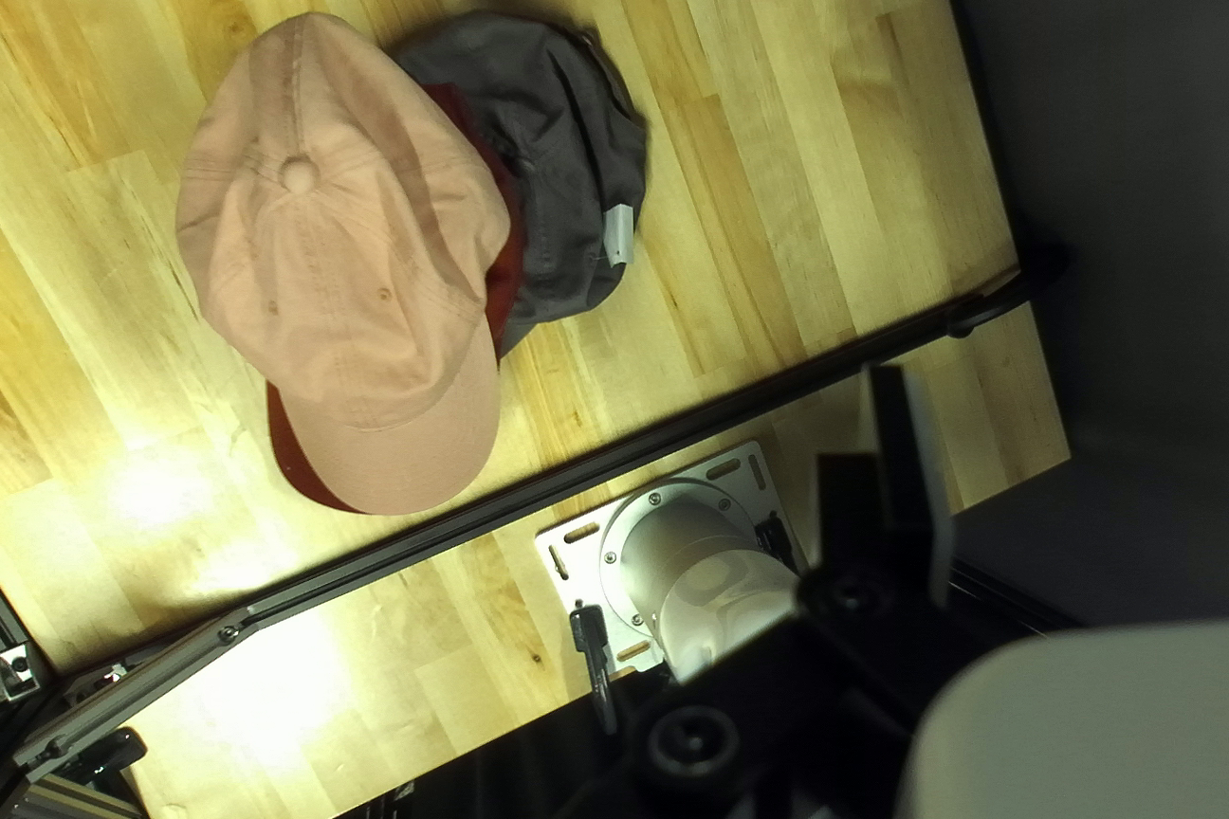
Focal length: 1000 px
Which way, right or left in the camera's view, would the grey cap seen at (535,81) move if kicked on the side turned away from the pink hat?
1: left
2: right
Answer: 1
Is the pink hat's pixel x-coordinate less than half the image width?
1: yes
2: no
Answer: 1
